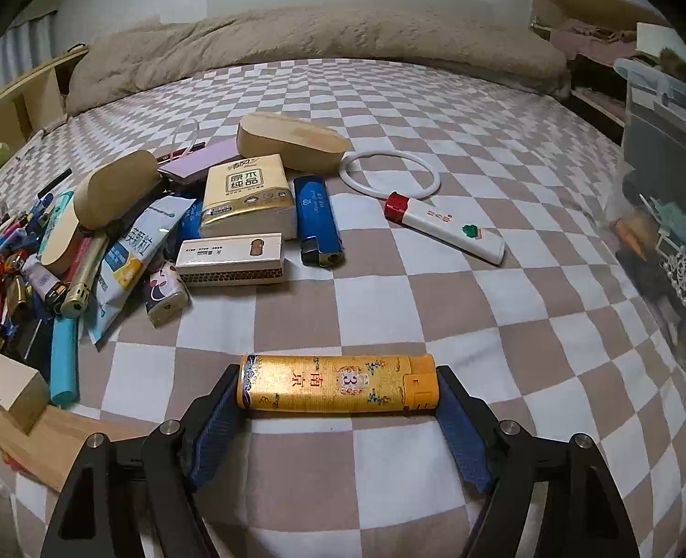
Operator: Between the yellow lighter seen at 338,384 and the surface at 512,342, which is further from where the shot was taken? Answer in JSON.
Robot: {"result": "surface at 512,342"}
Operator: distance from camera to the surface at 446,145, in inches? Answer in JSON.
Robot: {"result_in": 10.5}
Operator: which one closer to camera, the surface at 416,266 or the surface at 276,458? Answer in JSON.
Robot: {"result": "surface at 276,458"}
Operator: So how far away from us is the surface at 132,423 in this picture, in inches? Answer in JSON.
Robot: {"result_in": 3.4}
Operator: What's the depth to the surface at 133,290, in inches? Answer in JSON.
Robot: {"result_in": 5.2}
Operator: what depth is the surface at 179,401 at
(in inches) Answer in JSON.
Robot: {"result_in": 3.8}
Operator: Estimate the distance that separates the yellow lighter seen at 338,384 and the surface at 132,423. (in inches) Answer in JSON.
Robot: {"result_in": 3.6}
